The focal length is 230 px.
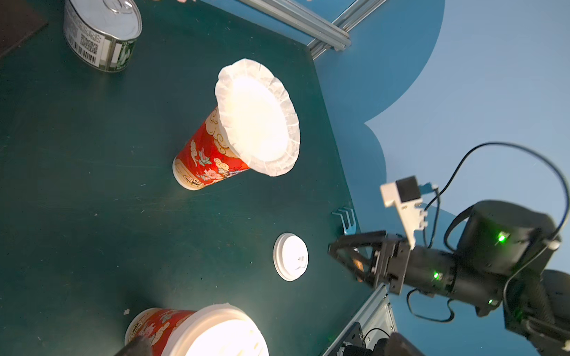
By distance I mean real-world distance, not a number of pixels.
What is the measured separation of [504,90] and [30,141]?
81.6 centimetres

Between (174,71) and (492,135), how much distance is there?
675 mm

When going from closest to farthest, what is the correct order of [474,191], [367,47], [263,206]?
[263,206] < [474,191] < [367,47]

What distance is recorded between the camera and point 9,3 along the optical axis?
0.260 metres

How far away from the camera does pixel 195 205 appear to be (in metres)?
0.356

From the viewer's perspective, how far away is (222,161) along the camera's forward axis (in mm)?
268

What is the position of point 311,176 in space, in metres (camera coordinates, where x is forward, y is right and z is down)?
(0.598, 0.064, 0.000)

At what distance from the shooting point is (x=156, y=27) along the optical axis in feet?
1.268

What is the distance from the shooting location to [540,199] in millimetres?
537

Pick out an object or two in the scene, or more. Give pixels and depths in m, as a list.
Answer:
- grey can (102, 24): 0.269 m
- white domed lid (216, 355): 0.154 m
- leak-proof paper (258, 117): 0.260 m

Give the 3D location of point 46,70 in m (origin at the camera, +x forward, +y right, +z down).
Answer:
(0.267, -0.279, -0.117)

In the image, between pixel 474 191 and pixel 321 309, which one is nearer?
pixel 321 309

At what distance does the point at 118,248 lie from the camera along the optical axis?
269mm

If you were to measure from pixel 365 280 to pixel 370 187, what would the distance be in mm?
470

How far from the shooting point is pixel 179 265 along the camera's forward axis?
1.034 feet

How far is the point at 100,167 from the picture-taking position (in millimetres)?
278

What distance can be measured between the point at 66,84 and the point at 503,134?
0.796 m

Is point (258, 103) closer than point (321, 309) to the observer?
Yes
